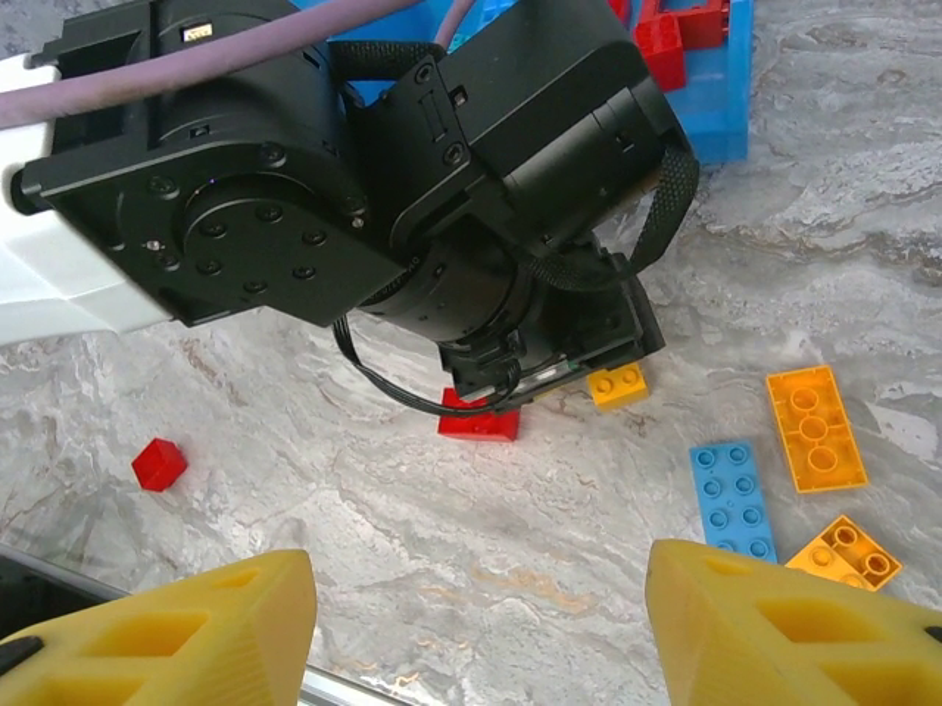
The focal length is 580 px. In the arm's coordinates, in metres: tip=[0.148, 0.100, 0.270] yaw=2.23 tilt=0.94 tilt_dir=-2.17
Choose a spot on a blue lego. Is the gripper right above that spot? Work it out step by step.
Blue lego: at (730, 499)
Where the gripper would land: (669, 601)
Error right in the image ≈ 0.041 m
Error up in the image ≈ 0.048 m
Image right, in the arm's axes = (cos(yaw), sin(yaw)) = (cos(2.23), sin(2.23)) = (-0.612, 0.790)
Image up, in the arm's axes = (-sin(yaw), cos(yaw)) = (-0.790, -0.612)
Move = error right × image right + error up × image up = 0.041 × (-0.612, 0.790) + 0.048 × (-0.790, -0.612) = (-0.063, 0.003) m
Goal = tip + move = (0.148, 0.100) + (-0.063, 0.003) = (0.085, 0.103) m
Distance to move = √((-0.063)² + 0.003²) = 0.063 m
Lined up (within 0.02 m)? 0.063 ≥ 0.02, so no
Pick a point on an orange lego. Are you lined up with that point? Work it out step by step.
Orange lego: at (813, 419)
Where the gripper would land: (669, 601)
Error right in the image ≈ 0.088 m
Error up in the image ≈ 0.084 m
Image right, in the arm's axes = (cos(yaw), sin(yaw)) = (cos(2.23), sin(2.23)) = (-0.612, 0.790)
Image up, in the arm's axes = (-sin(yaw), cos(yaw)) = (-0.790, -0.612)
Move = error right × image right + error up × image up = 0.088 × (-0.612, 0.790) + 0.084 × (-0.790, -0.612) = (-0.120, 0.018) m
Goal = tip + move = (0.148, 0.100) + (-0.120, 0.018) = (0.028, 0.118) m
Distance to move = √((-0.120)² + 0.018²) = 0.121 m
Lined up (within 0.02 m)? 0.121 ≥ 0.02, so no
